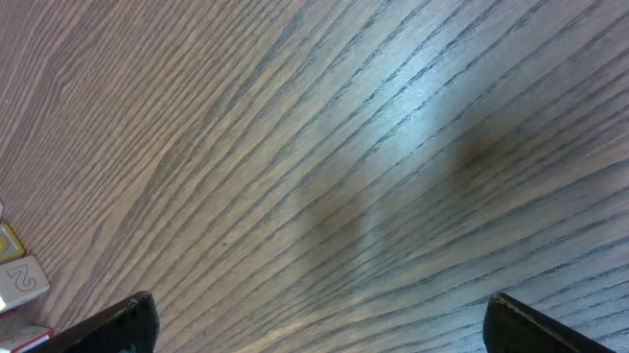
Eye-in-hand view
### Give the horizontal offset in the image from the fingertips to the block at (19,282).
left: 0.224 m

### How far should I advance the hand so its fingertips are level with the block at (19,282)?
0.124 m

